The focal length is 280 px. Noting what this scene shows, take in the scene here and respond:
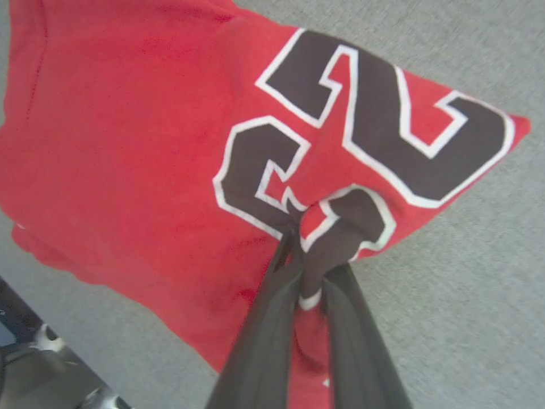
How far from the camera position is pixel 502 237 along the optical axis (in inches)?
5.12

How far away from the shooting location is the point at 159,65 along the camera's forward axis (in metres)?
0.150

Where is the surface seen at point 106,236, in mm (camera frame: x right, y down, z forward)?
(-89, 17, 157)

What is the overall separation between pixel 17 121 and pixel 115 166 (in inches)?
2.78

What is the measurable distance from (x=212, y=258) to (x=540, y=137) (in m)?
0.181

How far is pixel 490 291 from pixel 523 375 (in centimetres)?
4.8

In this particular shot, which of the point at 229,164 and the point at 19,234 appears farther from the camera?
the point at 19,234

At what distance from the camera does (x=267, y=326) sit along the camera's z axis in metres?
0.063

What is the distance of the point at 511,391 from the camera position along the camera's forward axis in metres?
0.129

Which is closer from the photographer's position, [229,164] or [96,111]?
[229,164]

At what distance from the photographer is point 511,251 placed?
129 millimetres

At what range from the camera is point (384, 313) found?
0.455 feet

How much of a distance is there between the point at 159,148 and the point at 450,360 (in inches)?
7.33

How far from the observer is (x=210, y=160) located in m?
0.145

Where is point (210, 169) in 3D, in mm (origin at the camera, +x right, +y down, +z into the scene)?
(-31, -18, 145)

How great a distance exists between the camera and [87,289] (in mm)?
171

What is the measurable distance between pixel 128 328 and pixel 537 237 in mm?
228

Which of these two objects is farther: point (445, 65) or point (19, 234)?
point (19, 234)

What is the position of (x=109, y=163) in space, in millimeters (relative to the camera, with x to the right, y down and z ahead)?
(-86, -22, 156)

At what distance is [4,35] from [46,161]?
88 mm

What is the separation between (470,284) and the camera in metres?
0.132
